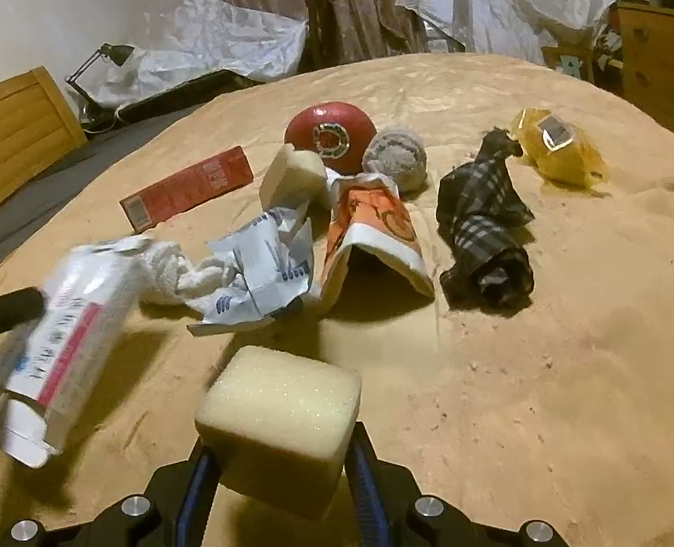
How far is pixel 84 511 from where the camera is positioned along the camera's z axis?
0.119 m

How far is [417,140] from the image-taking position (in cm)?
27.9

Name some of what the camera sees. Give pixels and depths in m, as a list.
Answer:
- dark plaid cloth [483,223]: 0.196 m
- white sock [171,273]: 0.218 m
- red ball [333,136]: 0.300 m
- yellow packet [558,151]: 0.258 m
- red carton [190,189]: 0.351 m
- cover [564,379]: 0.140 m

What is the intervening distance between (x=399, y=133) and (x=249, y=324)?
202 mm

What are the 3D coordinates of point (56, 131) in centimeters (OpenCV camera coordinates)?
(-129.7, -75.6, 138.5)

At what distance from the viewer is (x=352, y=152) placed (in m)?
0.305

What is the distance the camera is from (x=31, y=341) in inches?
5.80

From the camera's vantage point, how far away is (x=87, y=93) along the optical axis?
1.565m

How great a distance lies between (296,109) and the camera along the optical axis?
71.5 centimetres

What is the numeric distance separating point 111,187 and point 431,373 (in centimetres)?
65.9

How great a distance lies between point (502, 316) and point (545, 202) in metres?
0.134

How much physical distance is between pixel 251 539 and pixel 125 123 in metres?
1.881

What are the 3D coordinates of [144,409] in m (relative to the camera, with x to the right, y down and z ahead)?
(-0.094, 0.065, 0.163)

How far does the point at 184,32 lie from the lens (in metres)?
1.828

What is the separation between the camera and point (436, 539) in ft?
0.197

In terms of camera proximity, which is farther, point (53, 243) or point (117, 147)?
point (117, 147)

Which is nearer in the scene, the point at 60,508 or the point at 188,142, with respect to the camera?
the point at 60,508
